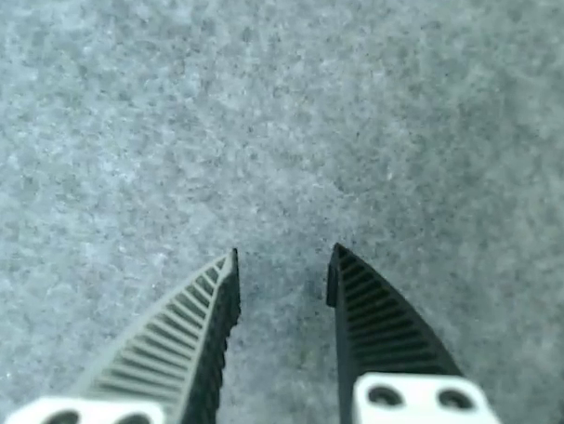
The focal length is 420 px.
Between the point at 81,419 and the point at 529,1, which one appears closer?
the point at 81,419

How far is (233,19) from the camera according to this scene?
0.370 ft

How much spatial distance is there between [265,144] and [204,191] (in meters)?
0.02

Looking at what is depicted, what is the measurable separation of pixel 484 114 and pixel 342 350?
0.08m

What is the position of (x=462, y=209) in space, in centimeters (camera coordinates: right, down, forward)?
(5.4, -0.1, 12.7)

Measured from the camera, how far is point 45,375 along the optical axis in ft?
0.43

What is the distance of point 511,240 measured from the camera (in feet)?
0.42

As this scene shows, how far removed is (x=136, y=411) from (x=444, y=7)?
12.1 cm

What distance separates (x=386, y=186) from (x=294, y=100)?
3.7 cm

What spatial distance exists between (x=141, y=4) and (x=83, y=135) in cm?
3.8

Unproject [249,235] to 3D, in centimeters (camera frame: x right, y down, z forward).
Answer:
(-1.0, 0.7, 12.5)

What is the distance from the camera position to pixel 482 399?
7.3 centimetres

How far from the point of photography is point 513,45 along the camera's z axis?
117 millimetres

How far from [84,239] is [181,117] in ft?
0.15

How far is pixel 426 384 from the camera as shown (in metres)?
0.07

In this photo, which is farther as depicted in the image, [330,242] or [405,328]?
[330,242]

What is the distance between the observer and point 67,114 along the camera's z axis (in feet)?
0.38

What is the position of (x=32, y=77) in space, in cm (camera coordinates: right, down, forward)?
(-6.7, -3.6, 11.4)

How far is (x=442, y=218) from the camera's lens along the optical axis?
0.416ft

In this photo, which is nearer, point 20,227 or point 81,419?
point 81,419

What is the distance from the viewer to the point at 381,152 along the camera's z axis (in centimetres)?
12.2
